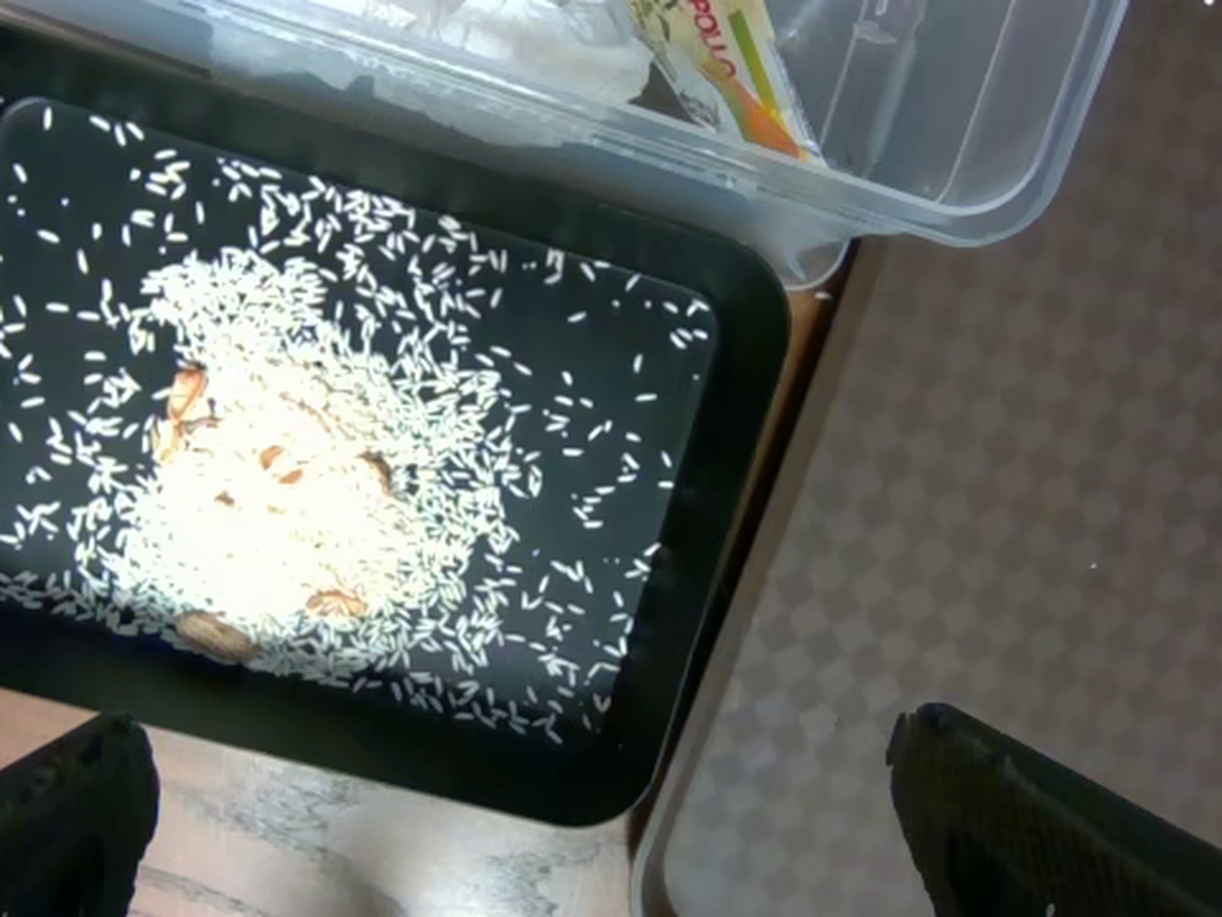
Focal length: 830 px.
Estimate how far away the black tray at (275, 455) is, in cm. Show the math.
Real size ≈ 19.5 cm
Endpoints: (206, 734), (356, 134)
Size in the image = √((356 − 206)² + (734 − 134)²) = 618 px
Distance = focal length × real size / size in the image = 830 × 19.5 / 618 = 26.2 cm
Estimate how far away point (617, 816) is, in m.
0.26
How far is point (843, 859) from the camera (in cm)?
30.7
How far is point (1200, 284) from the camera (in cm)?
29.1
